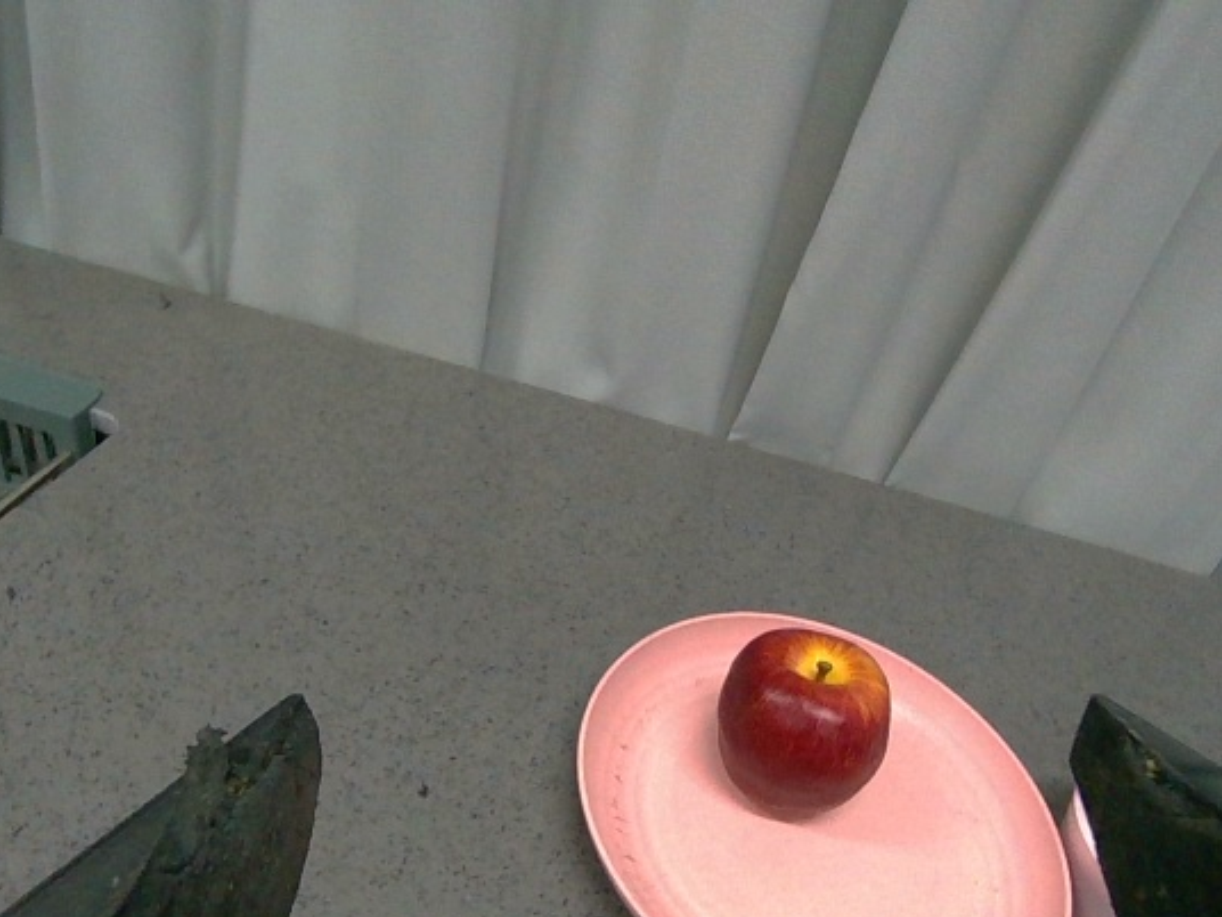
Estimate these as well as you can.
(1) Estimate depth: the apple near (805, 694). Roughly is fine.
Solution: 38 cm
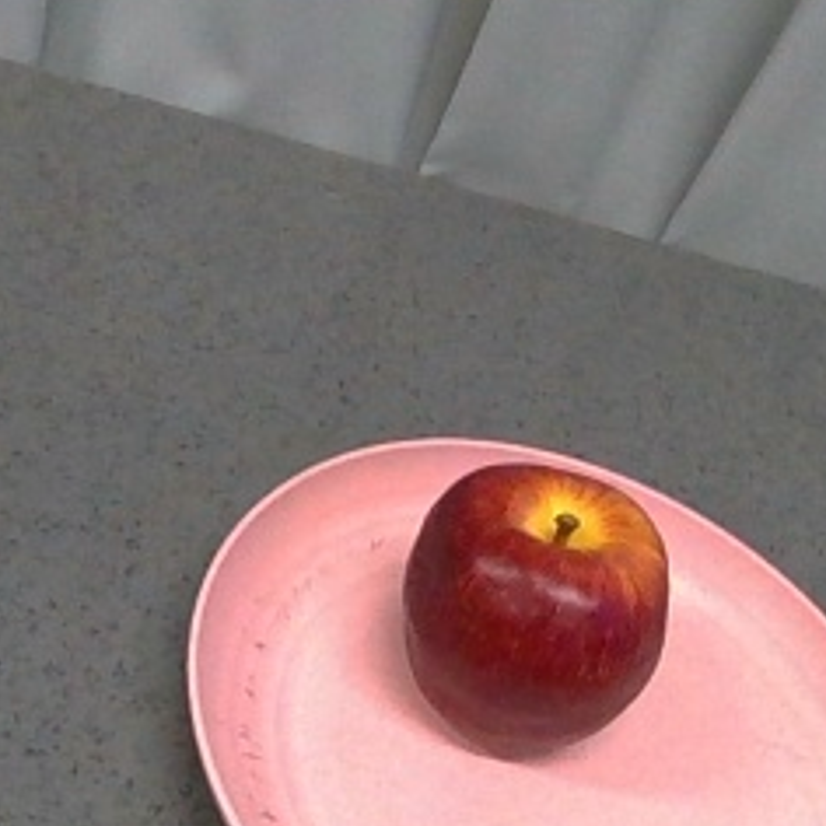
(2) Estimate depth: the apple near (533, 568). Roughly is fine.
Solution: 38 cm
